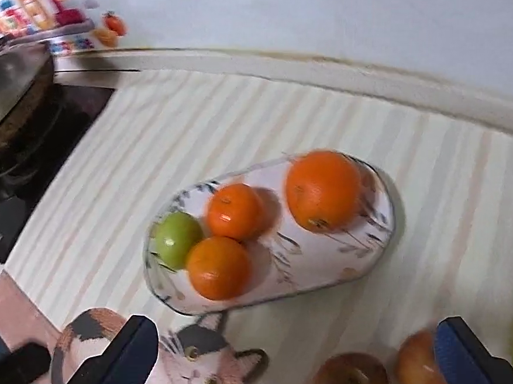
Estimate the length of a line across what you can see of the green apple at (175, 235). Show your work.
Physical size ≈ 6.1 cm
Edges: (159, 262), (189, 214)
Apparent size = sqrt((189 - 159)^2 + (262 - 214)^2) = 57 px
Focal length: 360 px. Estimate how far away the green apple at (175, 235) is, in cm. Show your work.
Depth = focal length * physical size / apparent size = 360 * 6.1 / 57 = 38.5 cm
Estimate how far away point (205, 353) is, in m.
0.35
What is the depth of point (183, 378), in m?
0.34
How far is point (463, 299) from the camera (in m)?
0.32
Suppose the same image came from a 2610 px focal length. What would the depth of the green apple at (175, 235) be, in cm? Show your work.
Depth = focal length * physical size / apparent size = 2610 * 6.1 / 57 = 279.3 cm
